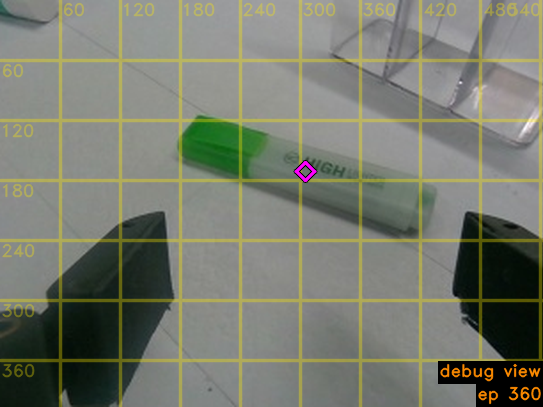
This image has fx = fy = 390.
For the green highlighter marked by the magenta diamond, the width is 2.4 cm.
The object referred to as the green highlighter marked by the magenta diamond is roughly 11.9 cm long.
